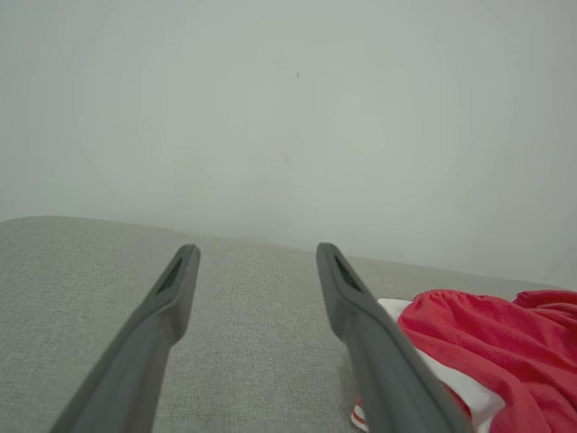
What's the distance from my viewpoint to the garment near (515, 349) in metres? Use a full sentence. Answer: The camera is separated from the garment near (515, 349) by 0.223 m.
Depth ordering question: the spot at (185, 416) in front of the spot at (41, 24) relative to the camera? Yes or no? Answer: yes
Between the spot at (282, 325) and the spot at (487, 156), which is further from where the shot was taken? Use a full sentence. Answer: Of the spot at (487, 156) and the spot at (282, 325), the one sitting further away is the spot at (487, 156).
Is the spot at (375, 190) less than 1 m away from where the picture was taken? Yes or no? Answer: yes
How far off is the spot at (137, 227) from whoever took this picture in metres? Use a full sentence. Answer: From where the picture was taken, the spot at (137, 227) is about 0.396 m away.
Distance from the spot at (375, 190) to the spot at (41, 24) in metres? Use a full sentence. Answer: The real-world distance between the spot at (41, 24) and the spot at (375, 190) is approximately 0.724 m.
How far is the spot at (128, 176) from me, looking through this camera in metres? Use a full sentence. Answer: As far as I can tell, the spot at (128, 176) is 0.579 m from the camera.
